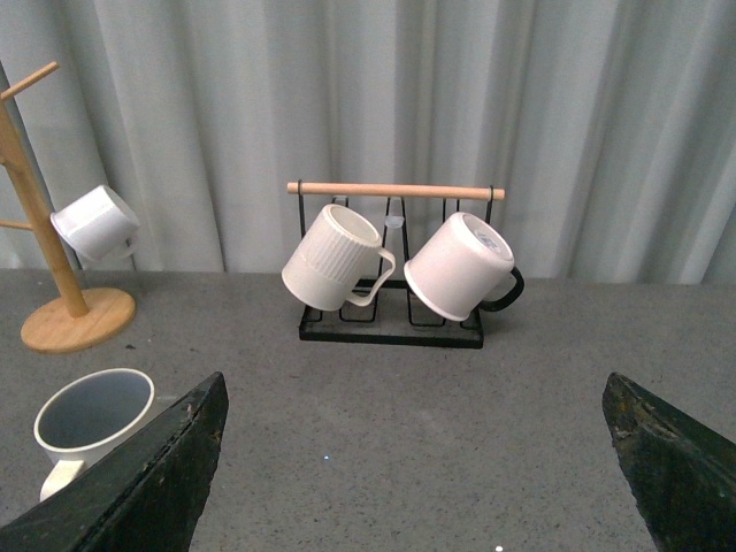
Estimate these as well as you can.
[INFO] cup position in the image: x=90, y=415
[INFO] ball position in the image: not in view
